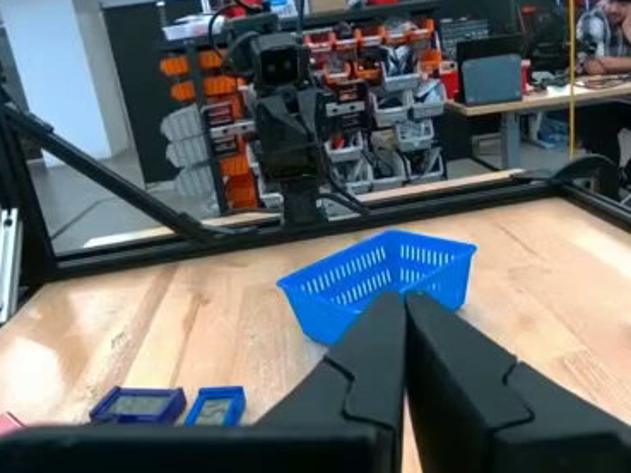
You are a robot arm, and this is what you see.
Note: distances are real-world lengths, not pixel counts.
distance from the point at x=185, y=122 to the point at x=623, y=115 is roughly 204.1 centimetres
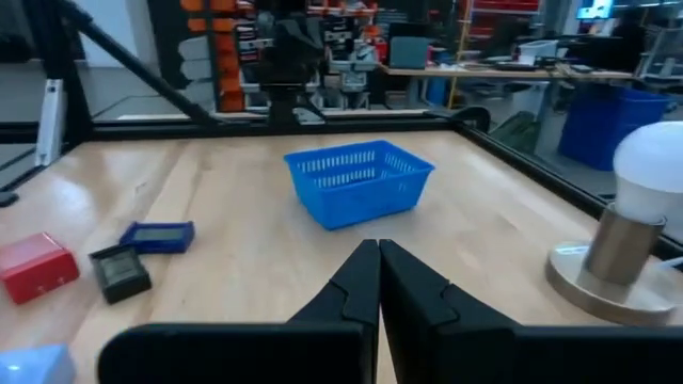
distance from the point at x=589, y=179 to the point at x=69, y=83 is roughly 294.4 centimetres
